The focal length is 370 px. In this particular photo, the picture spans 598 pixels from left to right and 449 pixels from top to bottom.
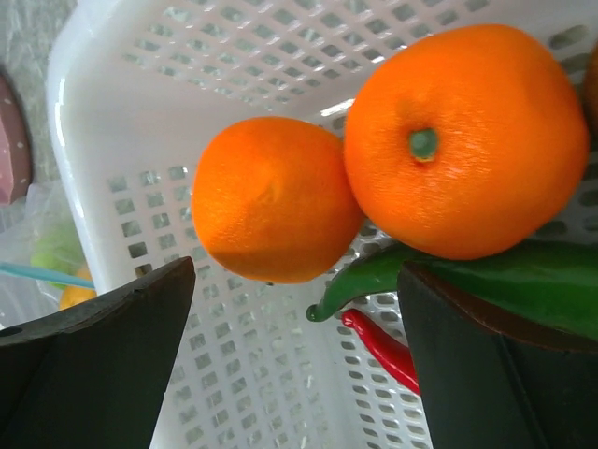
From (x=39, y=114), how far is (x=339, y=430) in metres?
0.460

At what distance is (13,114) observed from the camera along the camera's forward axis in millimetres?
445

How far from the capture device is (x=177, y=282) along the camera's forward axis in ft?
0.425

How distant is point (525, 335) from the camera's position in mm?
73

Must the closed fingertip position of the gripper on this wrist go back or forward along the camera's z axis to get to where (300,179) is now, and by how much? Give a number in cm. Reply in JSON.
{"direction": "back", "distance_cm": 1.8}

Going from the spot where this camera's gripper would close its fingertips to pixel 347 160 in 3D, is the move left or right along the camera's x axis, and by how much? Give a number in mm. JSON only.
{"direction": "right", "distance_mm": 20}

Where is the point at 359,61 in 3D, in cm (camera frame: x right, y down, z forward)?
(2.3, -6.9, 15.7)

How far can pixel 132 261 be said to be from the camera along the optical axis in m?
0.168

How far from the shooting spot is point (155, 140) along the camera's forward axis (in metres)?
0.175

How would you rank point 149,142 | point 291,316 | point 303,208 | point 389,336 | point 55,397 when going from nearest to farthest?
point 55,397 < point 303,208 < point 149,142 < point 389,336 < point 291,316

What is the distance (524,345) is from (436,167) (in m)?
0.055

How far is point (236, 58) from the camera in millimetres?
150

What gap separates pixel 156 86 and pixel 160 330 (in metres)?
0.105

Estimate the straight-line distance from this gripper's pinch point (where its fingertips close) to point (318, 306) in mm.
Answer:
65

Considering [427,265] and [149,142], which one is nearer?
[427,265]

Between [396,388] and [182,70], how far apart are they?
0.636ft

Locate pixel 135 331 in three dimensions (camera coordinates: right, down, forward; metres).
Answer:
(-0.046, 0.030, 0.099)

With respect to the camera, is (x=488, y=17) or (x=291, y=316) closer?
(x=488, y=17)

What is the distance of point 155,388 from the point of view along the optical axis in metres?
0.113

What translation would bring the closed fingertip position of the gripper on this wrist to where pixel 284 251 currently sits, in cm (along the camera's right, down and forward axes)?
(-0.3, -0.8, -1.2)

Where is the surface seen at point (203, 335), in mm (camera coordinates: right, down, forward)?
(-52, 57, 185)

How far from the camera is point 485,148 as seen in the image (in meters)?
0.097

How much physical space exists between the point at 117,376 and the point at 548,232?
0.155 m

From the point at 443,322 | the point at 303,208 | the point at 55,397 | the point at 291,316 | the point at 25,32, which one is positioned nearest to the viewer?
the point at 55,397

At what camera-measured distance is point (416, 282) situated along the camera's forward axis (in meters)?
0.122

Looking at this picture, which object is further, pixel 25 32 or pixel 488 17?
pixel 25 32

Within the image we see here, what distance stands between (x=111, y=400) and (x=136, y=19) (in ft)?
0.388
